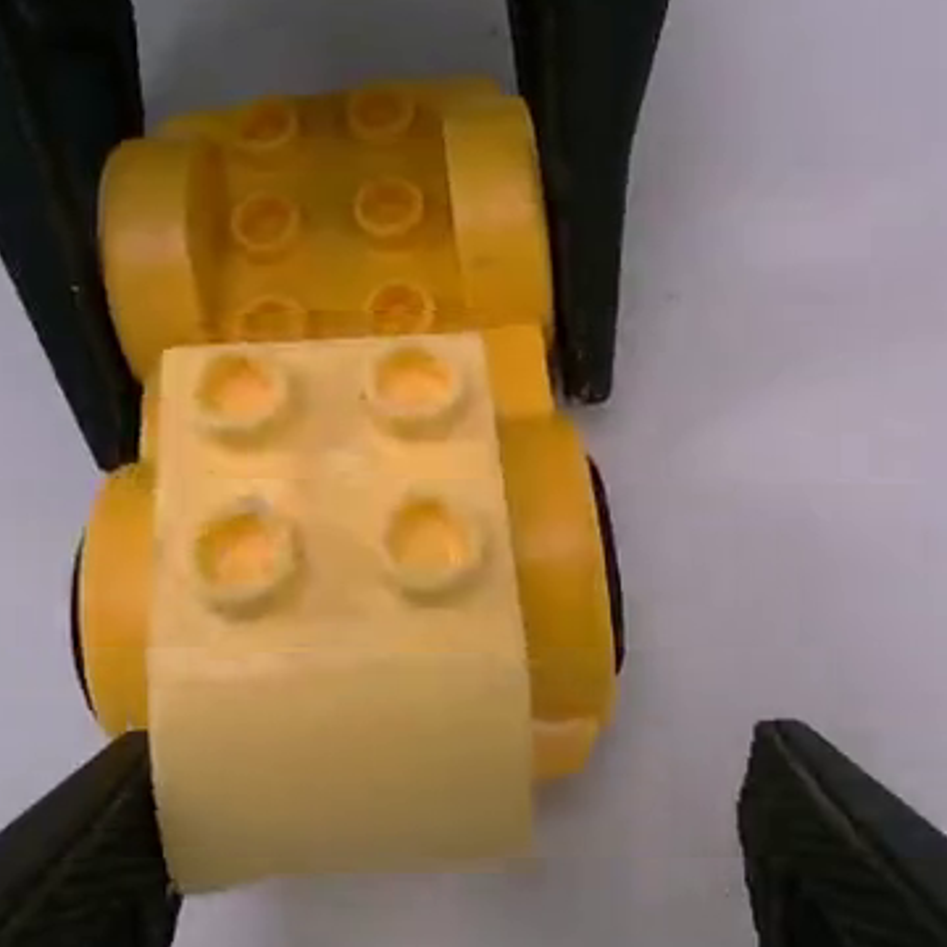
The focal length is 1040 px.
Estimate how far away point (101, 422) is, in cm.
13.1
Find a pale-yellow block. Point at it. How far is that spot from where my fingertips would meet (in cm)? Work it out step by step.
Where the fingertips would meet: pixel (468, 785), depth ≈ 9.5 cm
Pale-yellow block: pixel (338, 651), depth ≈ 9.1 cm
Forward = object depth − fingertip depth = 9.1 − 9.5 = -0.4 cm
Right of the fingertips ≈ -1.2 cm
Down from the fingertips ≈ -1.3 cm
Distance = √(forward² + right² + down²) = √((-0.4)² + (-1.2)² + (-1.3)²) = 1.8 cm
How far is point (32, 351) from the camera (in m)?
0.159
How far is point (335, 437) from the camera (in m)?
0.103
